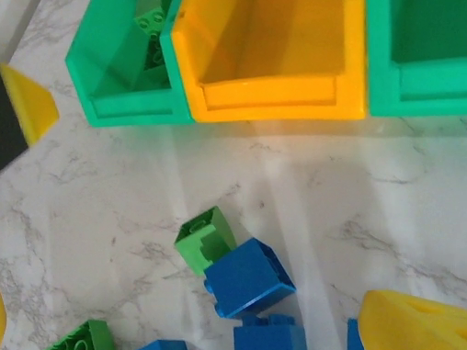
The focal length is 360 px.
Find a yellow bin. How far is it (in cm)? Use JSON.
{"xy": [268, 39], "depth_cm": 30.2}
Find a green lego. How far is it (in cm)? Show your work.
Pixel: (205, 238)
Edges: (183, 256), (228, 225)
Size in pixels = sqrt((228 - 183)^2 + (256 - 225)^2) = 55 px
True size: about 3.8 cm
Depth = focal length * true size / size in pixels = 360 * 3.8 / 55 = 24.9 cm
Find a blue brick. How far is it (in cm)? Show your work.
Pixel: (248, 280)
Edges: (216, 299), (278, 261)
Size in pixels = sqrt((278 - 216)^2 + (299 - 261)^2) = 73 px
True size: about 4.4 cm
Depth = focal length * true size / size in pixels = 360 * 4.4 / 73 = 21.7 cm
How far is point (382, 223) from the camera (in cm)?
20.8
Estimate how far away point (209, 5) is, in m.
0.26
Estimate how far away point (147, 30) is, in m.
0.34
